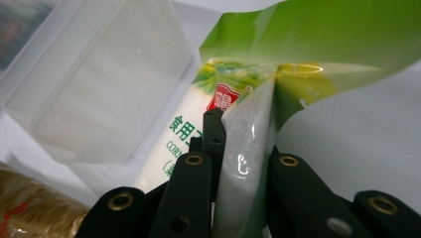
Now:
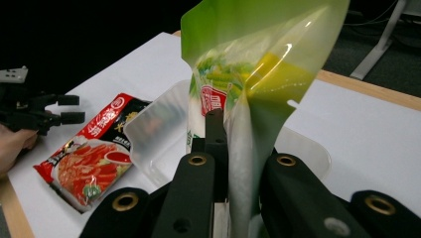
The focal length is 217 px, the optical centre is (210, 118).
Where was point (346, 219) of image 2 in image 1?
on the gripper
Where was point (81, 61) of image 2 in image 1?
out of view
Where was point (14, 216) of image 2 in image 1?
out of view
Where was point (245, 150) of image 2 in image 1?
moved
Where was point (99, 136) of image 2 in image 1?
out of view
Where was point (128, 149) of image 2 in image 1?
out of view
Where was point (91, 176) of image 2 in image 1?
out of view
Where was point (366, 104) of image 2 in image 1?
out of view
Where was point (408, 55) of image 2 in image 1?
out of view
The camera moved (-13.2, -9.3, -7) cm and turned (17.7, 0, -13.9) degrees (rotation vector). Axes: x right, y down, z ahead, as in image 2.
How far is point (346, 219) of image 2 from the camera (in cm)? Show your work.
Match in image 1: it moves with the camera, so can't triangulate
Depth by eye ≈ 5.0 cm
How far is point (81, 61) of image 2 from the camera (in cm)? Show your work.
Match in image 1: out of view, so can't triangulate
Depth by eye ≈ 98.3 cm
